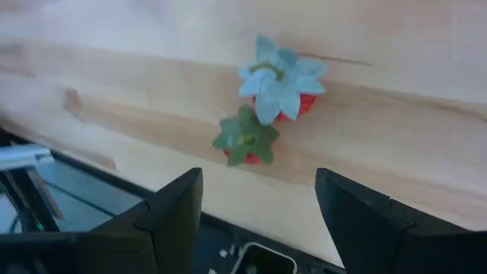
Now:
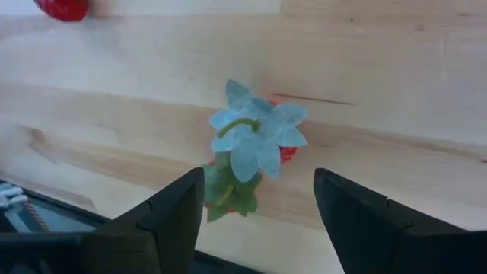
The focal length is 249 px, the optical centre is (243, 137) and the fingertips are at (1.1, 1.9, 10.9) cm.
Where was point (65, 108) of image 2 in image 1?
[103, 69]
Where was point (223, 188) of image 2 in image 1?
[244, 133]
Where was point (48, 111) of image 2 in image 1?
[86, 72]
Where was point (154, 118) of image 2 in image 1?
[187, 79]
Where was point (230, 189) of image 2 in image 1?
[251, 136]
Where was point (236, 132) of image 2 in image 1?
[262, 77]
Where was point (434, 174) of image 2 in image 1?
[438, 133]
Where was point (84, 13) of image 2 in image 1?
out of view
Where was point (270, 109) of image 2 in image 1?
[294, 61]
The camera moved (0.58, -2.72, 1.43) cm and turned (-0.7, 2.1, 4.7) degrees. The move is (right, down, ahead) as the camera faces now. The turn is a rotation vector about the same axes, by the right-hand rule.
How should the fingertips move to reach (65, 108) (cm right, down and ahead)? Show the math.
In image 1: (103, 69)
Lens distortion: small
Without the rotation = (103, 69) rotated by (0.7, -2.1, -4.7) degrees = (85, 77)
Shift in y = 77 − 108 = -31 px
Pixels from centre = 77 − 137 = -60 px
Depth = (focal length × move down − pixels from centre × move ahead) / shift = (249 × (-2.72) − (-60) × 1.43) / (-31) = (-677.28 − (-85.8)) / (-31) = -591.48 / (-31) = 19.1 cm
Right of the camera = (x − centre x) × depth / focal length = (65 − 243) × 19.1 / 249 = -13.7 cm
Down from the camera = (y − centre y) × depth / focal length = (108 − 137) × 19.1 / 249 = -2.2 cm
Offset = (right, down, depth) − fingertips = (-13.7, -2.2, 19.1) − (1.1, 1.9, 10.9) = (-14.8, -4.1, 8.2) cm
Between the fingers? no
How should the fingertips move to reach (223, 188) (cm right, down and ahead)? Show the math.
In image 1: (244, 133)
Lens distortion: small
Without the rotation = (244, 133) rotated by (0.7, -2.1, -4.7) degrees = (234, 130)
Shift in y = 130 − 188 = -58 px
Pixels from centre = 130 − 137 = -7 px
Depth = (focal length × move down − pixels from centre × move ahead) / shift = (249 × (-2.72) − (-7) × 1.43) / (-58) = (-677.28 − (-10.01)) / (-58) = -667.27 / (-58) = 11.5 cm
Right of the camera = (x − centre x) × depth / focal length = (223 − 243) × 11.5 / 249 = -0.9 cm
Down from the camera = (y − centre y) × depth / focal length = (188 − 137) × 11.5 / 249 = 2.4 cm
Offset = (right, down, depth) − fingertips = (-0.9, 2.4, 11.5) − (1.1, 1.9, 10.9) = (-2.0, 0.5, 0.6) cm
Between the fingers? yes
